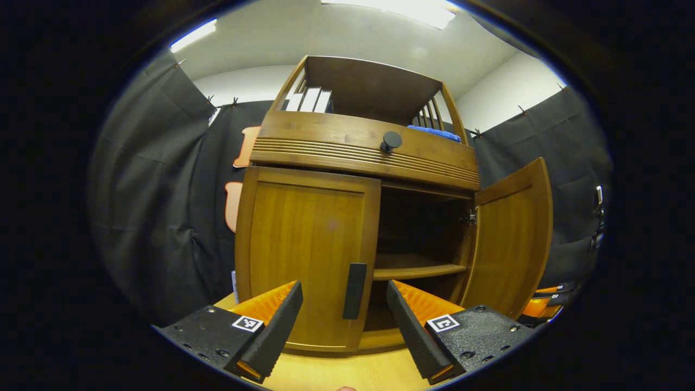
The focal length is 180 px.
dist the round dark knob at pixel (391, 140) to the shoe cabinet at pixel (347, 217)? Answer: 192 mm.
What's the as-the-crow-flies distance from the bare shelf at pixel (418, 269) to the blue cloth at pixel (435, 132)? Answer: 425 mm.
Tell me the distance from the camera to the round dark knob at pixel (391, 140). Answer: 314 mm.
